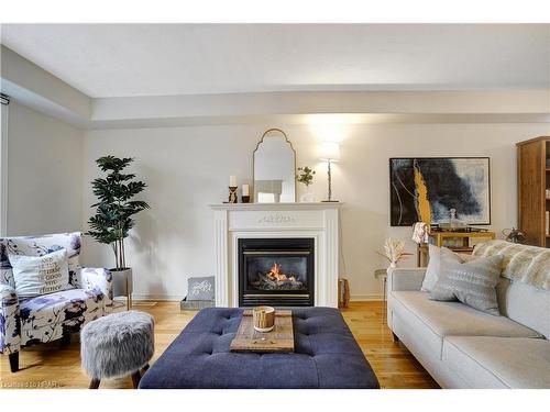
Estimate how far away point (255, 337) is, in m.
1.470
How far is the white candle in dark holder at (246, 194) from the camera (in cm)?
327.7
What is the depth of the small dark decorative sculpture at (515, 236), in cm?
316.4
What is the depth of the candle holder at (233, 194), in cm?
325.0
